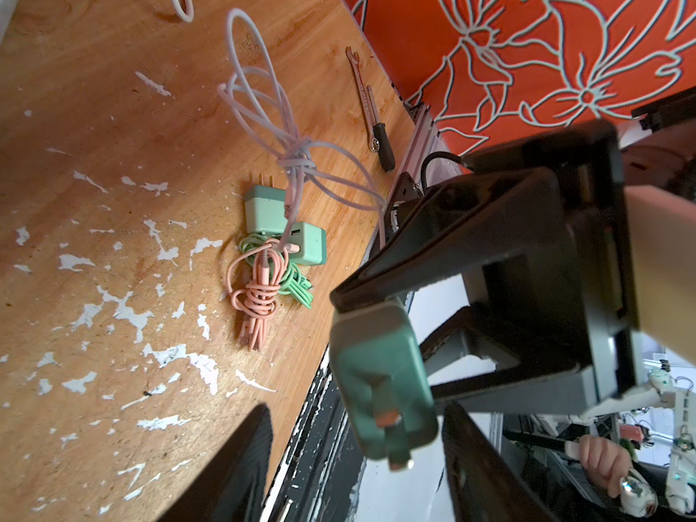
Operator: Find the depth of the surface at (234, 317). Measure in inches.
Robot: approximately 11.6 in
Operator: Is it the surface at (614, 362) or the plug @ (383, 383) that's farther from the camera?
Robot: the surface at (614, 362)
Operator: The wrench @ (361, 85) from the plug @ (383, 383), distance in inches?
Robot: approximately 19.7 in
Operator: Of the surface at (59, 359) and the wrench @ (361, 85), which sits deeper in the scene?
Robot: the wrench @ (361, 85)
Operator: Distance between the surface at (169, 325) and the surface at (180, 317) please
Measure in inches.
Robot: approximately 0.4 in
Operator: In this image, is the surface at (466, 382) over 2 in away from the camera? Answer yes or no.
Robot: yes
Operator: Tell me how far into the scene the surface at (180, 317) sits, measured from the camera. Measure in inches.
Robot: approximately 10.3 in
